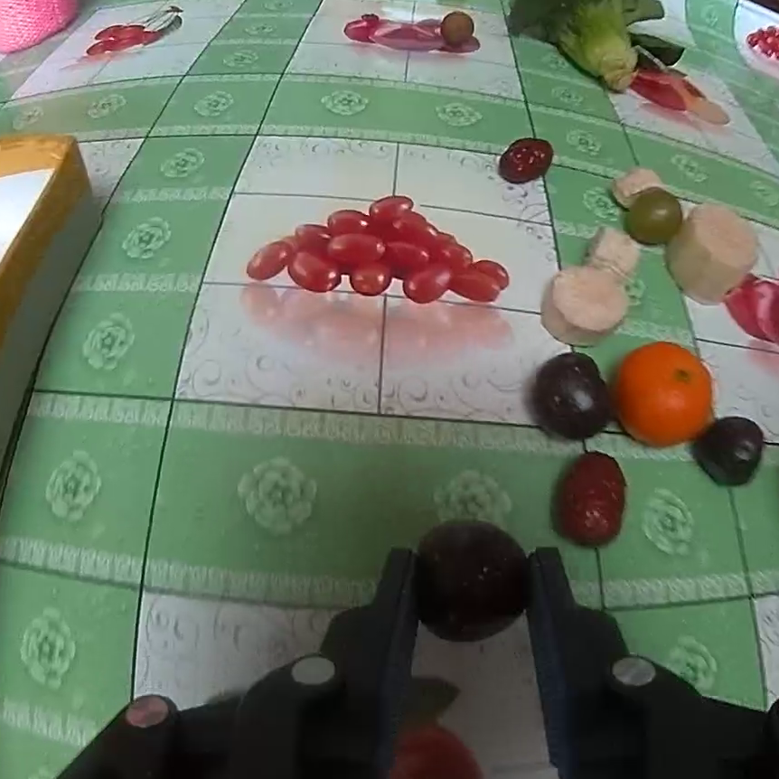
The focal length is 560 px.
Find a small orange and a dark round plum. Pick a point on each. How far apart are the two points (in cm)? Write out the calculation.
Small orange: pixel (661, 389), depth: about 16.6 cm
Dark round plum: pixel (470, 564), depth: about 11.0 cm
Gap across the image: about 7.1 cm
Depth gap = 16.6 - 11.0 = 5.6 cm
Distance = sqrt(gap across the image^2 + depth gap^2) = sqrt(7.1^2 + 5.6^2) = 9.0 cm
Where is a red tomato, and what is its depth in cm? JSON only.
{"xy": [370, 278], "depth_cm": 19.1}
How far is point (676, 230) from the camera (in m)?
0.22
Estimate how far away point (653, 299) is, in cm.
21.8
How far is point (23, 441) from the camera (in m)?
0.14
